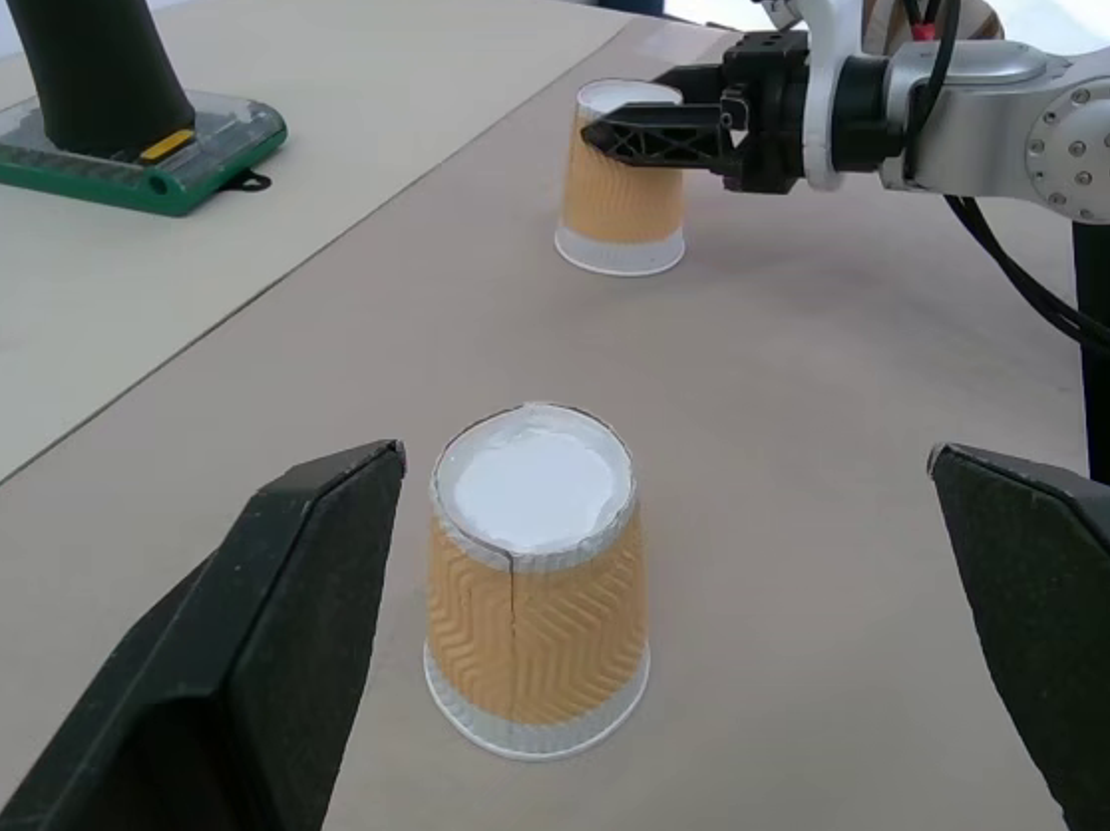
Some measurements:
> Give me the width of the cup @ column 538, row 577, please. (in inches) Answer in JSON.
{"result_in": 2.2}
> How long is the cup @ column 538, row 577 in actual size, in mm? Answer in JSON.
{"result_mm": 103}
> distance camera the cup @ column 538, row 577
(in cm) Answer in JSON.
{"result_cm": 18.2}
